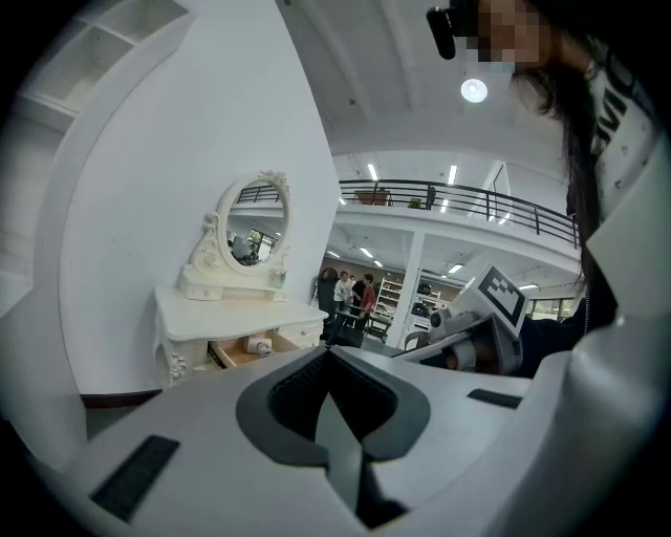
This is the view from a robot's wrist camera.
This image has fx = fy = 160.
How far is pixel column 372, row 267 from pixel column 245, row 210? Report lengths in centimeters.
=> Looks like 518.6 cm.
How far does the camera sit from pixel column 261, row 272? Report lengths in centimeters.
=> I'd say 100.8 cm.
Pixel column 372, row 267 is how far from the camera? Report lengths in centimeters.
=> The depth is 563.7 cm.
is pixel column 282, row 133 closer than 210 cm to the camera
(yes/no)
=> Yes.
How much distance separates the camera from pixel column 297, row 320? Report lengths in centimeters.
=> Pixel column 297, row 320 sits about 83.0 cm away.
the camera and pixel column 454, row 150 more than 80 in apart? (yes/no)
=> Yes.
